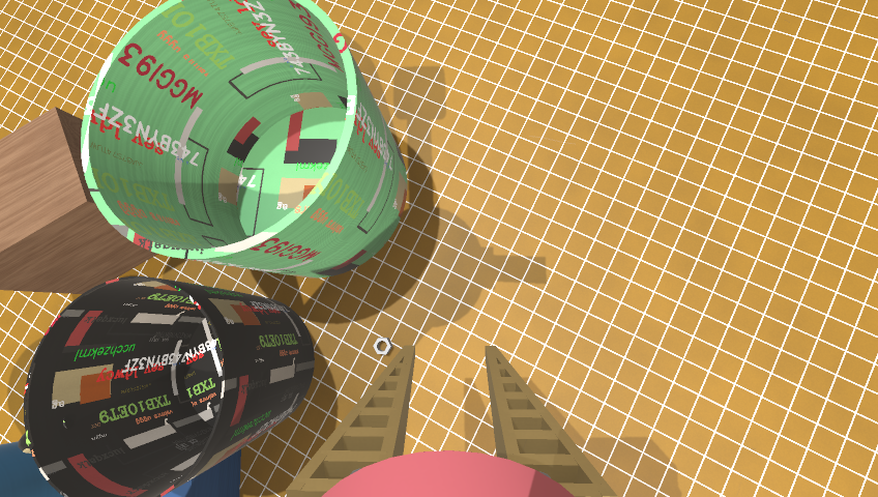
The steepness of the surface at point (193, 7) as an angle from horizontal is 89 degrees.
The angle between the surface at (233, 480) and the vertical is 0 degrees.
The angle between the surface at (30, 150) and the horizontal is 0 degrees.
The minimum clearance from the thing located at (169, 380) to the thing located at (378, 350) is 1.6 inches.
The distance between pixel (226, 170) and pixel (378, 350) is 6.0 inches.
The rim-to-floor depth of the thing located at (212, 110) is 3.8 inches.
